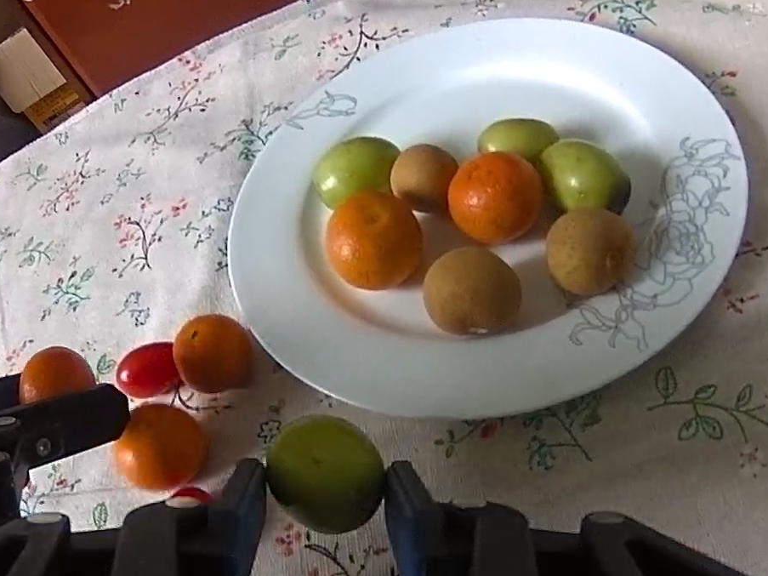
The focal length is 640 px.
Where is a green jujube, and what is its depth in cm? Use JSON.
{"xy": [324, 474], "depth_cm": 13.7}
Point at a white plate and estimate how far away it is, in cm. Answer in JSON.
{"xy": [696, 112], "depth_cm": 20.2}
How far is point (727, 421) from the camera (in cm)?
15.5
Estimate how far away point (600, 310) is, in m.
0.182
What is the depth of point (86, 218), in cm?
35.6
